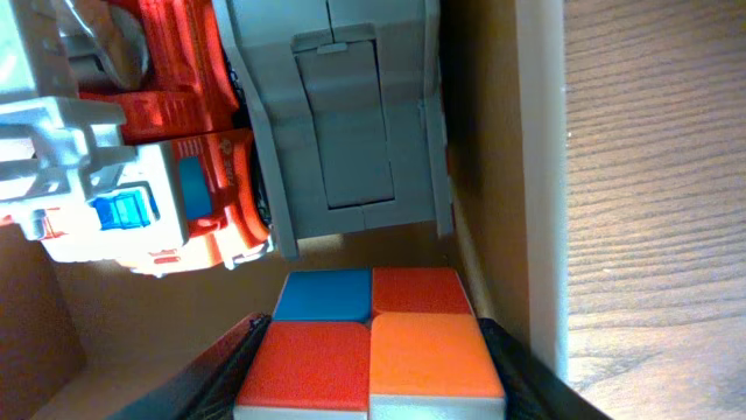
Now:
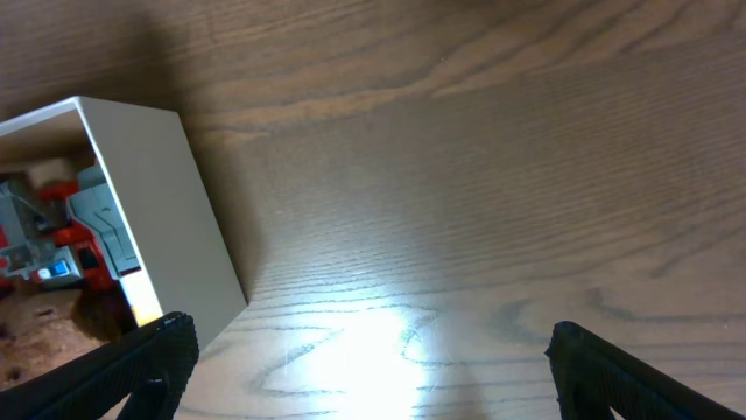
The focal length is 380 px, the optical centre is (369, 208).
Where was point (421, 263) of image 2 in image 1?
out of view
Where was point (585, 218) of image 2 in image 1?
out of view
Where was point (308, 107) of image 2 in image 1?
out of view
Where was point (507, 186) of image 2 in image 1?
out of view
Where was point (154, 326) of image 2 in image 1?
on the gripper
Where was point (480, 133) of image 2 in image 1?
out of view
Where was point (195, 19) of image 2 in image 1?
out of view
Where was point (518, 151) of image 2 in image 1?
out of view
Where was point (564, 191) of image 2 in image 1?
out of view
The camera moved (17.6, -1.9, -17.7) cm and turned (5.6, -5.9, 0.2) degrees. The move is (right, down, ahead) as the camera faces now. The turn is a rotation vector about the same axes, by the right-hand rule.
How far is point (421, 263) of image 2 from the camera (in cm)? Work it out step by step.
Same point in image 1: out of view, so can't triangulate
Depth by eye ~ 32.3 cm
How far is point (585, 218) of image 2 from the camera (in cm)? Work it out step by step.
Same point in image 1: out of view, so can't triangulate
Depth by eye ~ 30.3 cm
